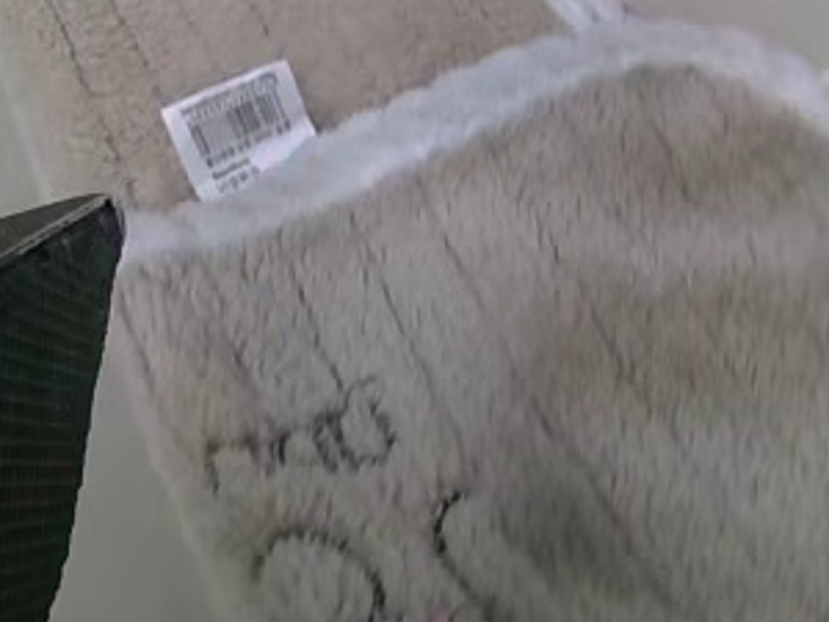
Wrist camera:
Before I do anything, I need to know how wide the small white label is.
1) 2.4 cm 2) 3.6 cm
1
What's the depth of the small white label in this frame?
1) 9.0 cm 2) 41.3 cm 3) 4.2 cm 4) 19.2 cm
4
